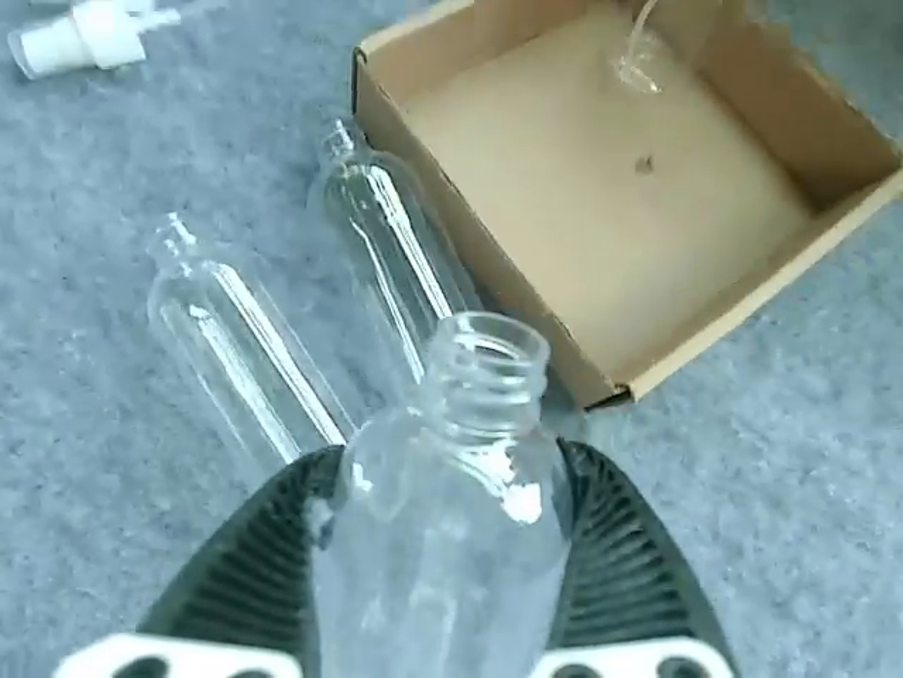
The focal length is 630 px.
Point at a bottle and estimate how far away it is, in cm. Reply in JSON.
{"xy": [487, 479], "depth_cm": 11.6}
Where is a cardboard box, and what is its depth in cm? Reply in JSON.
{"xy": [625, 219], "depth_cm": 26.3}
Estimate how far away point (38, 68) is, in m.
0.229
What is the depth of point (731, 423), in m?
0.245
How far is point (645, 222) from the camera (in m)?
0.264
